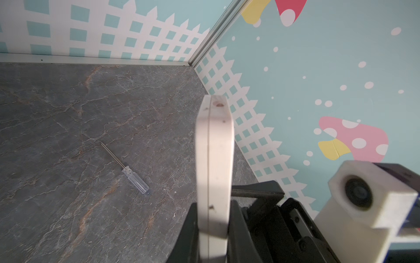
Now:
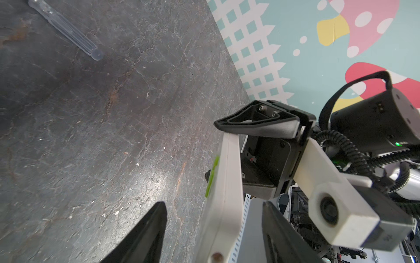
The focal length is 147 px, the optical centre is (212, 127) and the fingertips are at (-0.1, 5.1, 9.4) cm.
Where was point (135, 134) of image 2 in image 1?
[159, 254]
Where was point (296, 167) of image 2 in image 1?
out of view
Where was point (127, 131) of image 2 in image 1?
[154, 252]
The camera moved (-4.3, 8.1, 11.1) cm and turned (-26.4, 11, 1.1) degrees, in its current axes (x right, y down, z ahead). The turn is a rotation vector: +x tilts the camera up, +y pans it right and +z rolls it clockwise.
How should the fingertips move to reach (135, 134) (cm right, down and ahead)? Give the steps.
Match in image 1: (159, 254)
Lens distortion: small, but non-square pixels can throw off triangulation
Estimated depth ≈ 23.6 cm
Right of the camera = (x - centre x) · depth / focal length = (135 - 212) · 23.6 / 147 = -12.4 cm
Down from the camera = (y - centre y) · depth / focal length = (134 - 127) · 23.6 / 147 = 1.1 cm
Offset = (right, down, depth) - fingertips = (-12.4, 1.1, 23.6) - (-0.1, 5.1, 9.4) = (-12.3, -4.0, 14.2) cm
Between the fingers? no
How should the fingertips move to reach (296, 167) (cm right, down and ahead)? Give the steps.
Match in image 1: out of view, so can't triangulate
Estimated depth ≈ 16.9 cm
Right of the camera ≈ 9.6 cm
Down from the camera ≈ 4.3 cm
Offset = (right, down, depth) - fingertips = (9.6, 4.3, 16.9) - (-0.1, 5.1, 9.4) = (9.7, -0.8, 7.5) cm
Between the fingers? no
